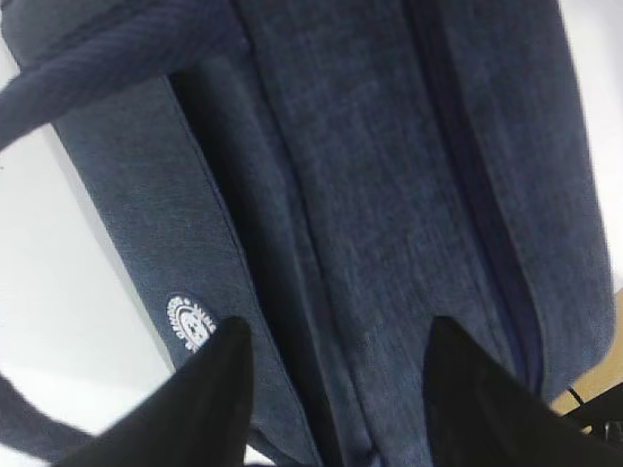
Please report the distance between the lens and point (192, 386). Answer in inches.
About 3.6 in.
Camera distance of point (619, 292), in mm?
About 478 mm.
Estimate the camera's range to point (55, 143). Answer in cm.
About 26.2 cm.
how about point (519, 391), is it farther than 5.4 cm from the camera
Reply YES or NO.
YES.
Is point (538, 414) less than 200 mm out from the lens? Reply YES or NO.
YES.
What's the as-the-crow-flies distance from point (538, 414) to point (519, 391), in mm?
About 7 mm.
